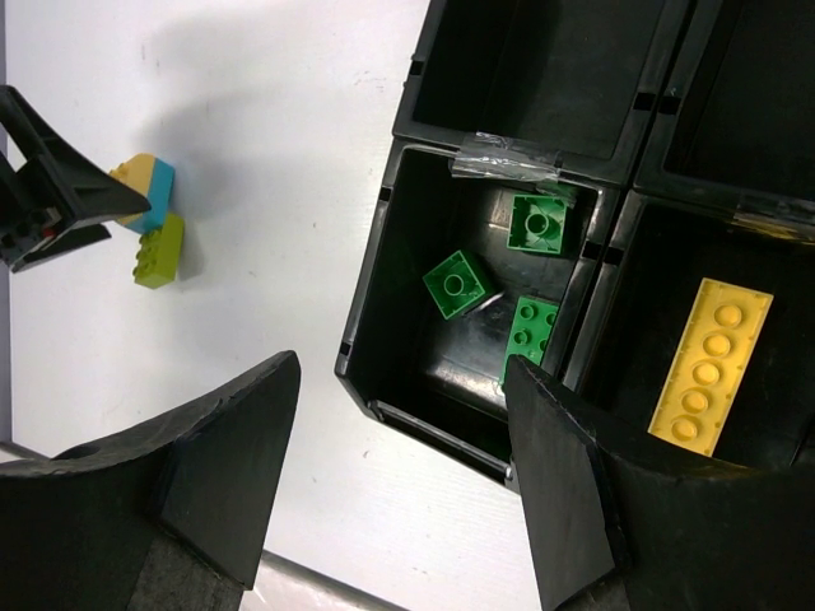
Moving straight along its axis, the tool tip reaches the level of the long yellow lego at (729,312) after 7.7 cm.
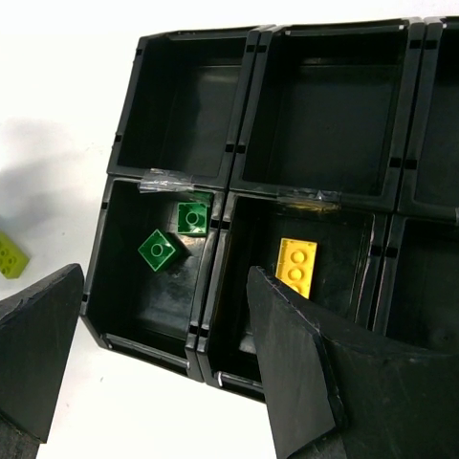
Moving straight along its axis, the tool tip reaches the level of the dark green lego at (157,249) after 15.4 cm.
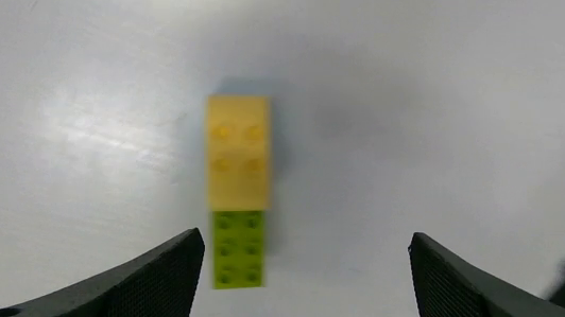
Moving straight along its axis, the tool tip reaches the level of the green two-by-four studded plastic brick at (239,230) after 5.7 cm.
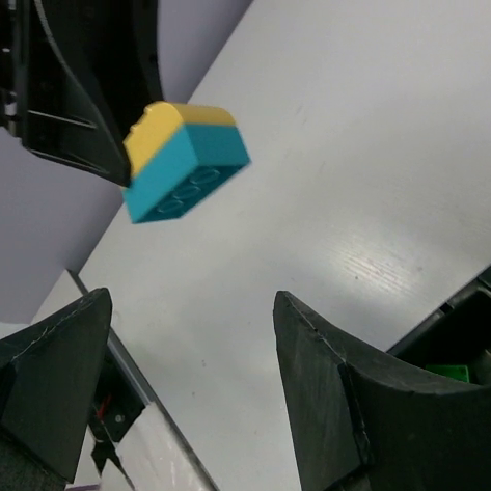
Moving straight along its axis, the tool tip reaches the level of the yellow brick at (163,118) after 7.5 cm.
